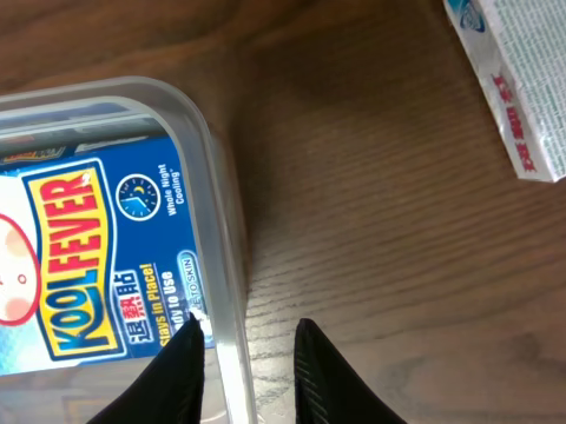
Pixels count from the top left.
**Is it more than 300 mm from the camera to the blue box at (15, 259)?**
no

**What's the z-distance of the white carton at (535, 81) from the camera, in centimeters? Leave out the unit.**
16.0

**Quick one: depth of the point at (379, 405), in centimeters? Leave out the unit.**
5.9

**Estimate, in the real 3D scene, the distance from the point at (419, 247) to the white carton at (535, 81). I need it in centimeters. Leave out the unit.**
8.8

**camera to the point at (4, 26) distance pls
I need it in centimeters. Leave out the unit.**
17.9

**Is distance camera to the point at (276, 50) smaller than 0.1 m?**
no

